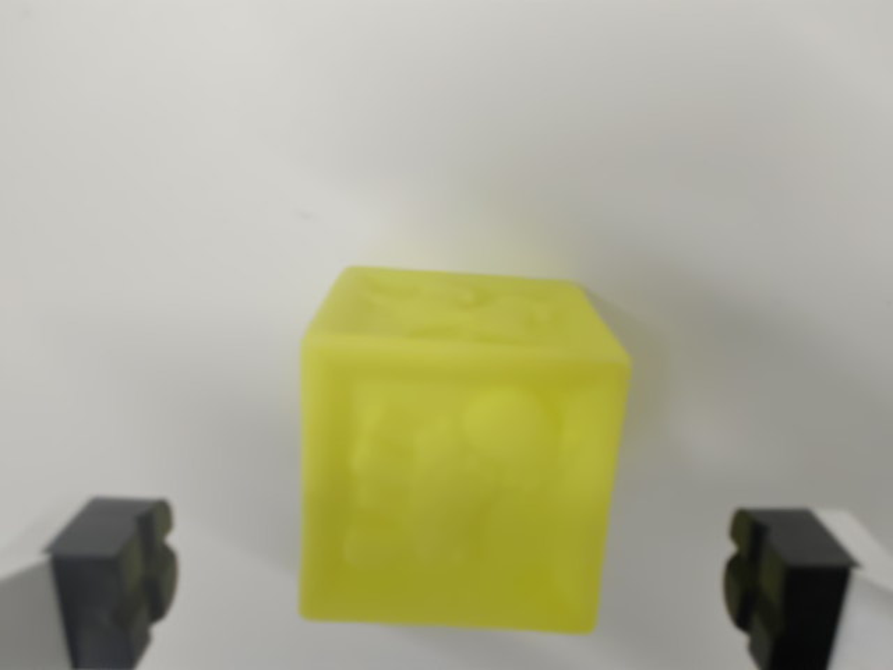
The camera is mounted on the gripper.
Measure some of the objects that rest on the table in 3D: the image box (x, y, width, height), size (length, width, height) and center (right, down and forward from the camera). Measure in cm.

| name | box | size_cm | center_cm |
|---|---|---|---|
| yellow cube block | [300, 268, 329, 364] | [5.5, 5.3, 5.2] | [0.2, 1.9, 14.6] |

